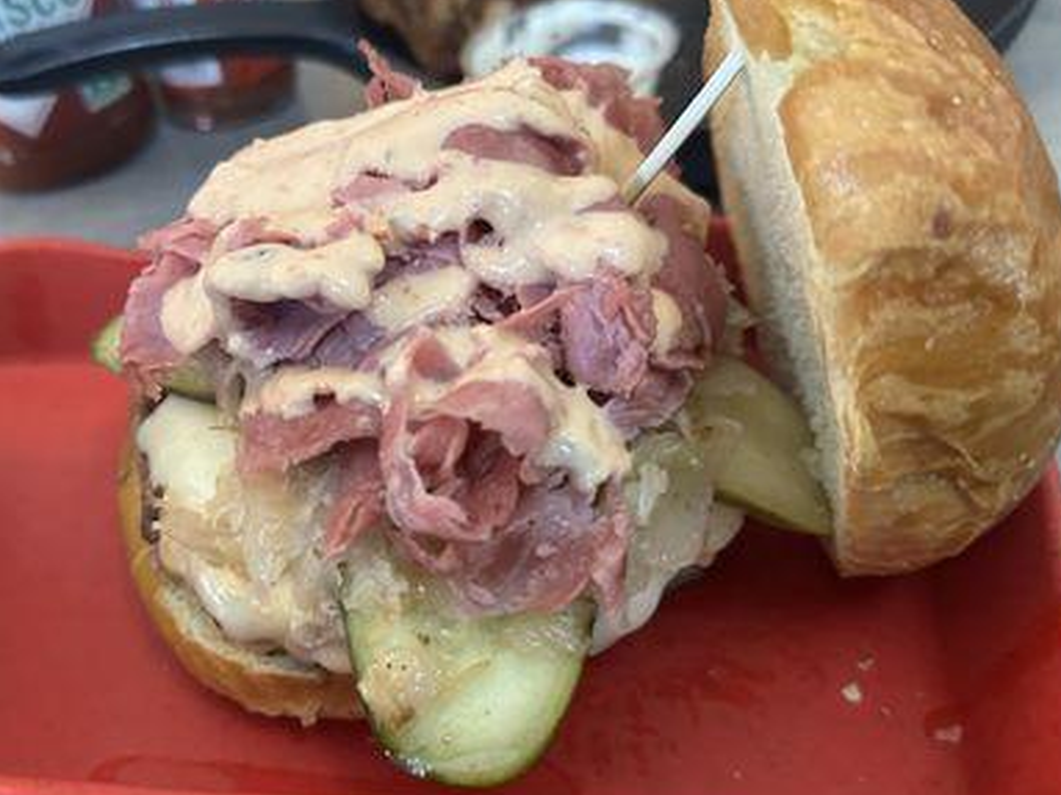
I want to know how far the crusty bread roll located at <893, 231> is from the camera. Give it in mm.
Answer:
It's roughly 278 millimetres from the lens.
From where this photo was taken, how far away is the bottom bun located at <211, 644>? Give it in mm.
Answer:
322 millimetres or so.
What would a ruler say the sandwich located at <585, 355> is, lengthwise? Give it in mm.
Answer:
close to 160 millimetres
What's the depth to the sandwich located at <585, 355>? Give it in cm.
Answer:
Maybe 29.8 centimetres.
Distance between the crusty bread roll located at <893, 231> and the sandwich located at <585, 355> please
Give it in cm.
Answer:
About 5.1 centimetres, straight-line.
